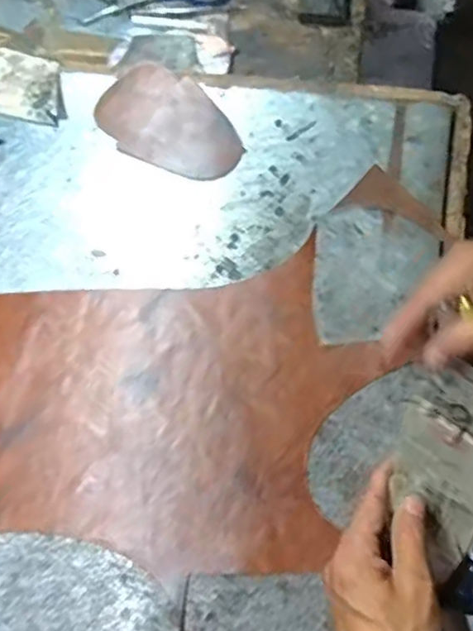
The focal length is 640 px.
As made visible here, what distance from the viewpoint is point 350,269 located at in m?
0.57

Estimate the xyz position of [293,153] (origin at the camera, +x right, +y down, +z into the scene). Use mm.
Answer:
(55, -156, 608)

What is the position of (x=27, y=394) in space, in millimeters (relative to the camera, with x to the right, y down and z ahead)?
(-173, 64, 548)

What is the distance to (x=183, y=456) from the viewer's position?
0.52 meters

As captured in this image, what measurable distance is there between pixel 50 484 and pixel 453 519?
0.30 metres

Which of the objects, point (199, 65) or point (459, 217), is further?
point (199, 65)

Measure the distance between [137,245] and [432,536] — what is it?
13.70 inches

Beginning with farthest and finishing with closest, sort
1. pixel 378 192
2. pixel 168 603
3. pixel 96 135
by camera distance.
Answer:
pixel 96 135, pixel 378 192, pixel 168 603

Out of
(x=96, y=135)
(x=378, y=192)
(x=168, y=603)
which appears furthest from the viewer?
(x=96, y=135)

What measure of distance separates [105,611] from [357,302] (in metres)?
0.31

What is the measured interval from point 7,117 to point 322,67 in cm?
32.9

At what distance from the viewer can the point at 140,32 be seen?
27.71 inches

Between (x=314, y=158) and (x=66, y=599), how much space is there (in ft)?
1.40

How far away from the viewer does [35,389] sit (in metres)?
0.55

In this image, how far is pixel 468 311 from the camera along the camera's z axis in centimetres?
42.3

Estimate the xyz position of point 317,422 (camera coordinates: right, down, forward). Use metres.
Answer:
(0.067, 0.086, 0.527)

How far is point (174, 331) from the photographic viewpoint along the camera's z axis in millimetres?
563

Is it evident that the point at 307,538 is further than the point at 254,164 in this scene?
No

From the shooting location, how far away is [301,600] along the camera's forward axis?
1.588ft

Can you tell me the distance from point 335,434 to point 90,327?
0.23m

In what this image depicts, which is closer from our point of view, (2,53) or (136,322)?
(136,322)

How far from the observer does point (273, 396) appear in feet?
1.76

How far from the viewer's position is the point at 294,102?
62.5cm
